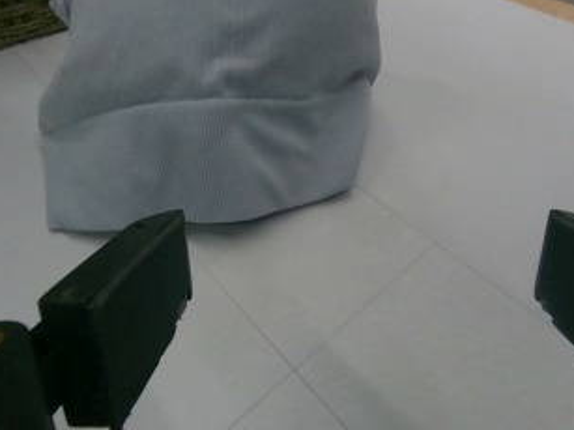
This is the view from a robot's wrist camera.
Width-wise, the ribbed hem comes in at 5.6 centimeters.
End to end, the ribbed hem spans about 17.0 centimeters.
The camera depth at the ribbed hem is 18.4 centimeters.
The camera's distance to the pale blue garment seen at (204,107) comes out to 17.5 centimeters.
